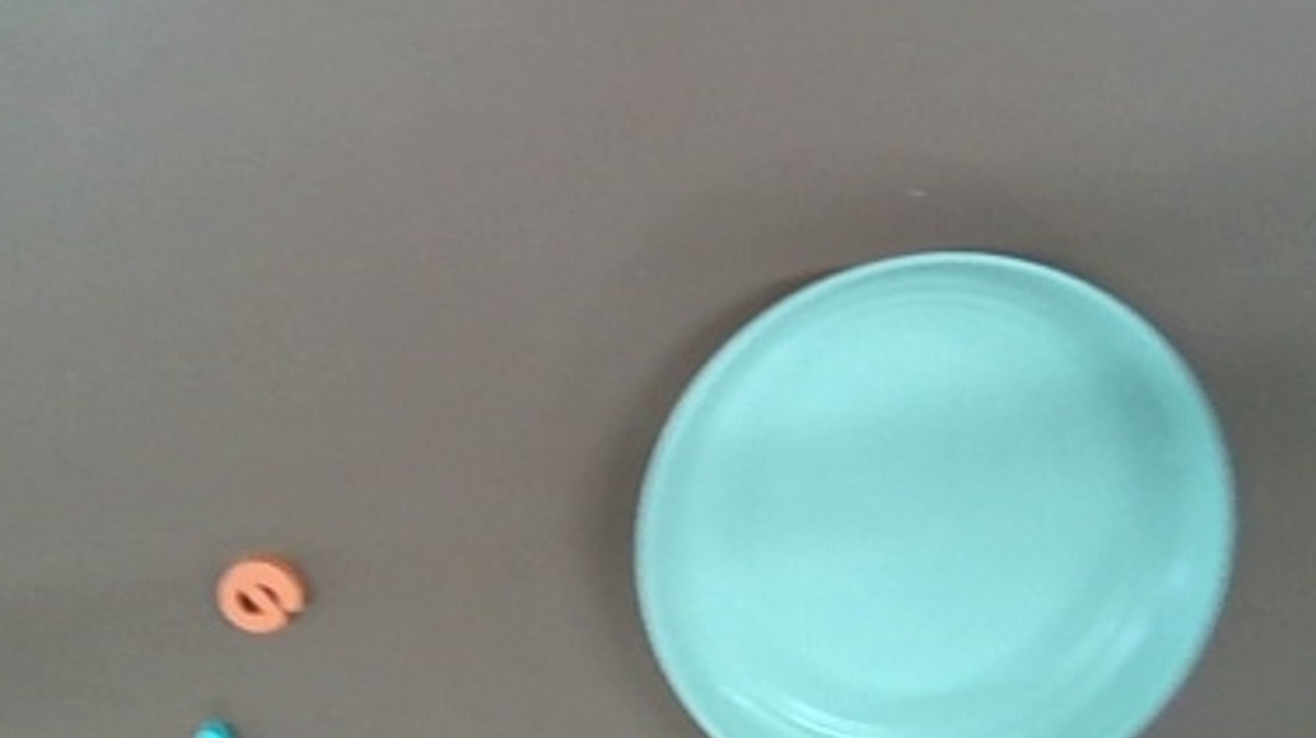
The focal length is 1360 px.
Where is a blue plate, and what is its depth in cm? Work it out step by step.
Location: (932, 536)
Edges: (637, 580), (1228, 487)
Span in pixels = sqrt((1228 - 637)**2 + (580 - 487)**2) = 598 px
Actual span ~ 20.0 cm
Distance from the camera = focal length * actual span / span in pixels = 1360 * 20.0 / 598 = 45.5 cm
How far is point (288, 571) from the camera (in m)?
0.456
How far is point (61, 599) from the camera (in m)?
0.462
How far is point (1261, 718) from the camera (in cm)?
49.2
